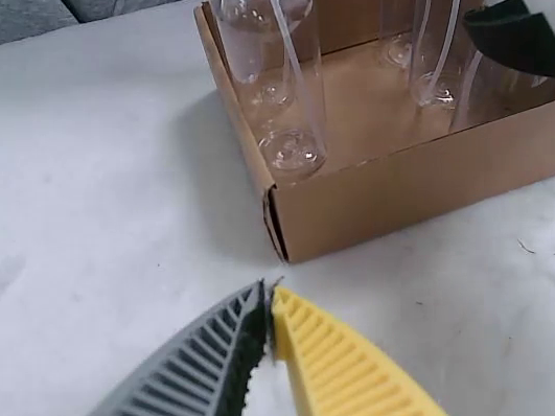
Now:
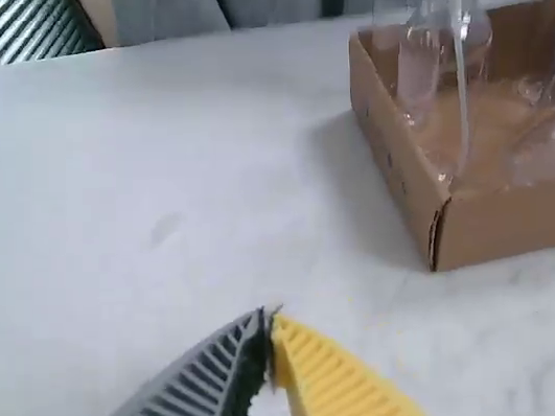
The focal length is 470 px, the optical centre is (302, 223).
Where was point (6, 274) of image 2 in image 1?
out of view
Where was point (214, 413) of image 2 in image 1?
on the gripper
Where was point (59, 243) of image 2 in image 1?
out of view
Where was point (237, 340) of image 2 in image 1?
on the gripper
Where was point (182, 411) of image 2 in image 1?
on the gripper
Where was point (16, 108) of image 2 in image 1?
out of view
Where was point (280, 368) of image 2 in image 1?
on the gripper
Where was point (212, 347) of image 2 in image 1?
on the gripper
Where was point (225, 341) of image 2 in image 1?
on the gripper
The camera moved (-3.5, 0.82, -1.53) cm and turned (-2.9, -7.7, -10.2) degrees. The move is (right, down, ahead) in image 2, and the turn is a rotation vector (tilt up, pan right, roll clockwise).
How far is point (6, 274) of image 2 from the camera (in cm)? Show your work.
Match in image 1: out of view, so can't triangulate
Estimated depth ≈ 31.4 cm
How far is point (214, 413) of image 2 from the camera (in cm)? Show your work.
Match in image 1: it moves with the camera, so can't triangulate
Estimated depth ≈ 9.0 cm
